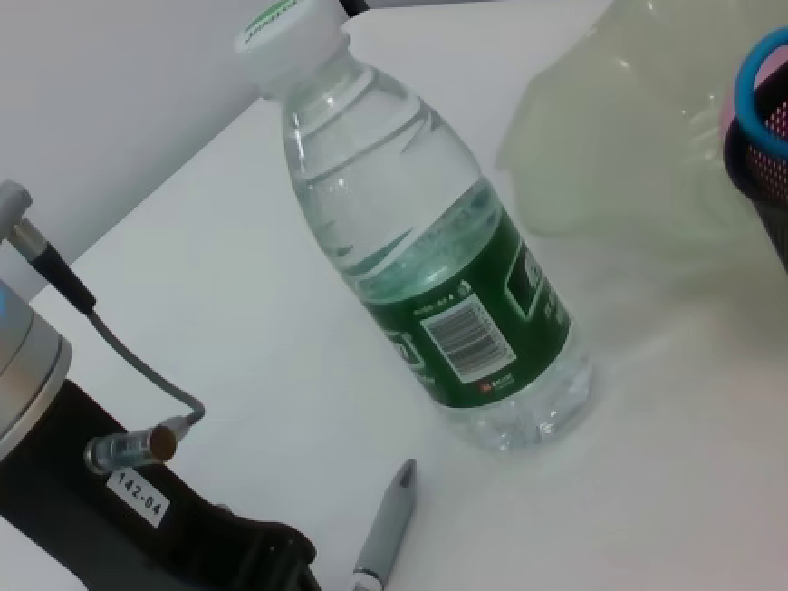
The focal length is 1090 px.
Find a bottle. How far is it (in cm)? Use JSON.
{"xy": [406, 218], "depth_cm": 34.8}
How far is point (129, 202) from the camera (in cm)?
89.3
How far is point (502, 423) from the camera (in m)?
0.392
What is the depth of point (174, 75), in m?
0.883
